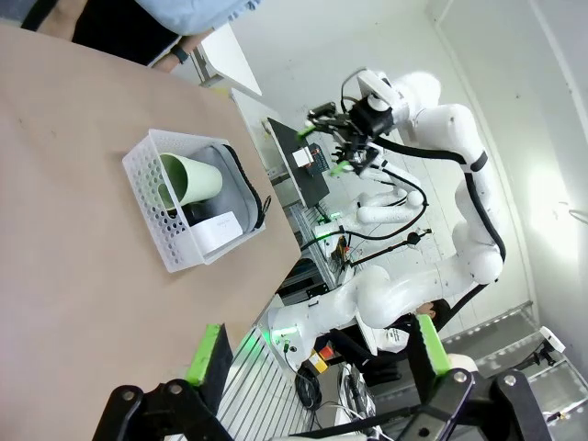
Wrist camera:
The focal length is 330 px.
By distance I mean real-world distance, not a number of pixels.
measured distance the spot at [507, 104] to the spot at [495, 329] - 2.36 m
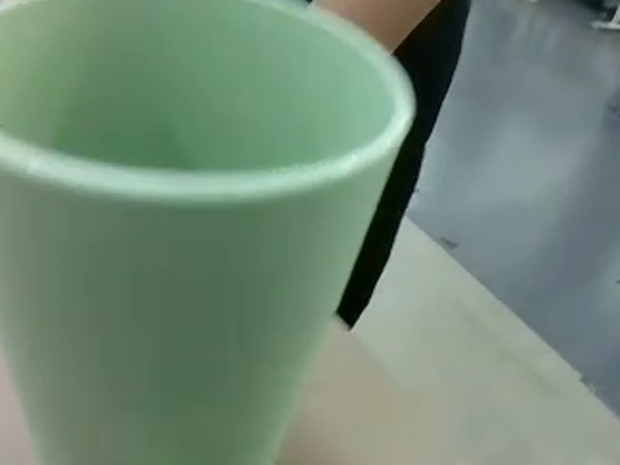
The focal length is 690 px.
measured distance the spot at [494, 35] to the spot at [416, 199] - 1.76 m
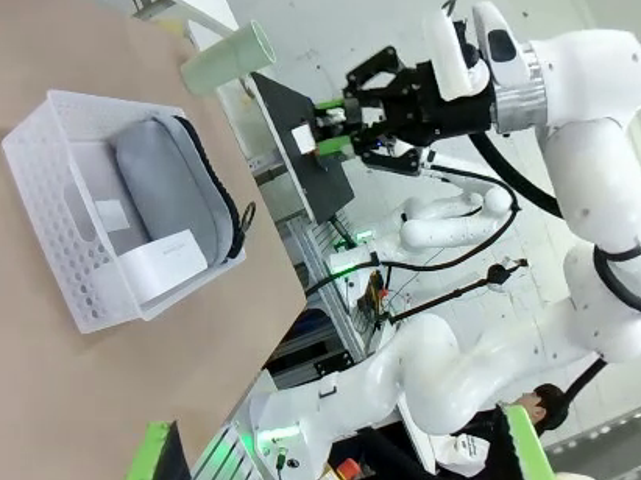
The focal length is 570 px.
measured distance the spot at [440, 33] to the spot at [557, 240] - 3.15 m
